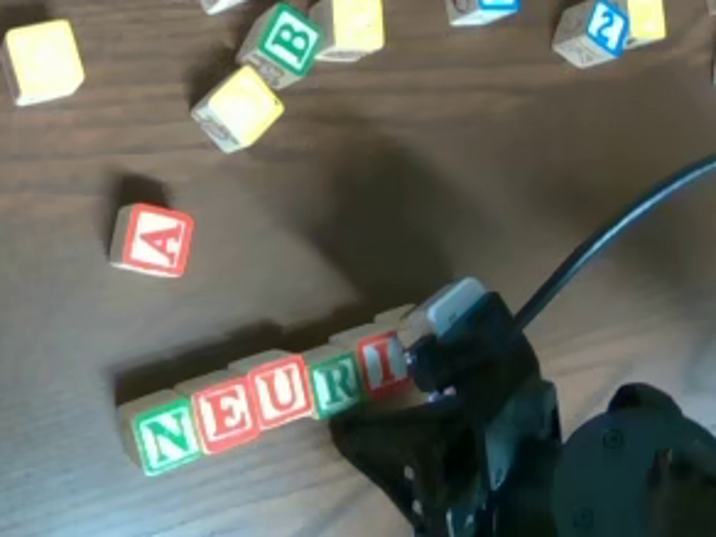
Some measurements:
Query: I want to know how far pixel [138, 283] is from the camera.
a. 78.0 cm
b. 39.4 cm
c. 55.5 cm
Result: b
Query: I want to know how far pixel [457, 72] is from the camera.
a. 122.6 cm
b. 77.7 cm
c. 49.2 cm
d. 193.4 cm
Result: c
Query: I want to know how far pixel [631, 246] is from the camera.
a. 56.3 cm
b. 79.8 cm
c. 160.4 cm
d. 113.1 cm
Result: a
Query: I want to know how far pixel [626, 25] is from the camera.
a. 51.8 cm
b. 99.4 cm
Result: a
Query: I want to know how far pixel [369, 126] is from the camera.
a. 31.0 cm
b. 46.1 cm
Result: b
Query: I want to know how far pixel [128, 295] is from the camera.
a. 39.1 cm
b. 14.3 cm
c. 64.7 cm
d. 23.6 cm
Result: a
